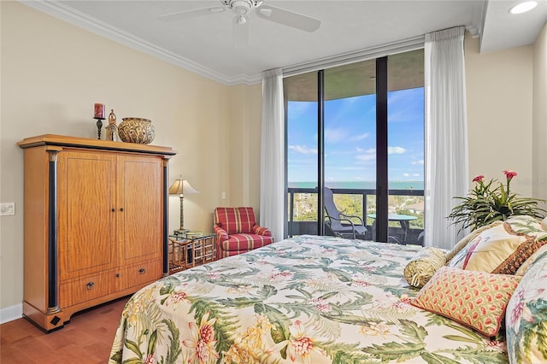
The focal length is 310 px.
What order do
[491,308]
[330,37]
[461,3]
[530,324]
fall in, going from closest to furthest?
[530,324], [491,308], [461,3], [330,37]

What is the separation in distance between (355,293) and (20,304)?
2.98 meters

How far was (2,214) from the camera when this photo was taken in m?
2.67

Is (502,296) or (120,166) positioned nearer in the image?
(502,296)

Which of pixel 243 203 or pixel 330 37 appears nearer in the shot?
pixel 330 37

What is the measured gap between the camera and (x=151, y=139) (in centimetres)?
340

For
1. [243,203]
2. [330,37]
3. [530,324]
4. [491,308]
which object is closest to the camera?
[530,324]

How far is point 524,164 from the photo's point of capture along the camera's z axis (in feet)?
10.4

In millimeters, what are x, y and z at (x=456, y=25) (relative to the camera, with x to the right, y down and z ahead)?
(2002, -1713, 3385)

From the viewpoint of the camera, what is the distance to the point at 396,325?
1.19 m

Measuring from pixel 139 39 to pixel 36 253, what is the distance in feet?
8.44

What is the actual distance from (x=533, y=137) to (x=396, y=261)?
7.33ft

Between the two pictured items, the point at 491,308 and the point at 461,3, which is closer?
the point at 491,308

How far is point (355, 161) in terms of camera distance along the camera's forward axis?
442cm

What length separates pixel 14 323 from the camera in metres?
2.64

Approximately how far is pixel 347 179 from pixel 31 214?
3.69 meters

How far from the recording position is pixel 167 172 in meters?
3.55

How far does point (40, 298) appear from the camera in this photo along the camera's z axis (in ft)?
8.41

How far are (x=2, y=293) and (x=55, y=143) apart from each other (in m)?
1.39

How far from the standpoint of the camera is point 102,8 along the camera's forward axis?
3035 millimetres

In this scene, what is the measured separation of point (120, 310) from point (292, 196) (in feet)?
9.24

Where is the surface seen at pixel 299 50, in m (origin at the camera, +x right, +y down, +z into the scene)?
(0.34, -1.72, 4.07)

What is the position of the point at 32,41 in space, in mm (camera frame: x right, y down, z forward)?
(-2218, -1292, 2848)
